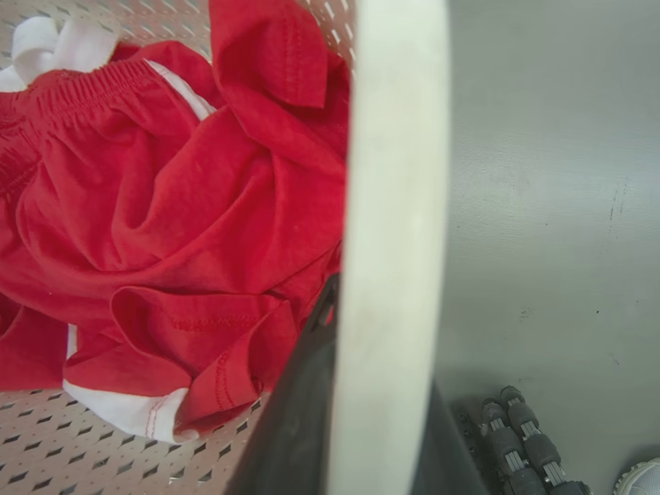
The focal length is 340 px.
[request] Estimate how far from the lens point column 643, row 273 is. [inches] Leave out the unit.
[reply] 10.4
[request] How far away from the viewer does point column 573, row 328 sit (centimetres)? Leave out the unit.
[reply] 28.2
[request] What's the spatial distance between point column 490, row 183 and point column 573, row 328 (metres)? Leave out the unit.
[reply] 0.158
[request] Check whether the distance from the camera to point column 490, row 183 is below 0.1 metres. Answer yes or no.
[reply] no
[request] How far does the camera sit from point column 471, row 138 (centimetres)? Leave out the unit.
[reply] 31.4
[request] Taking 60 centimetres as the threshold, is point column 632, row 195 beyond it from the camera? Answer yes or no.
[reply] no
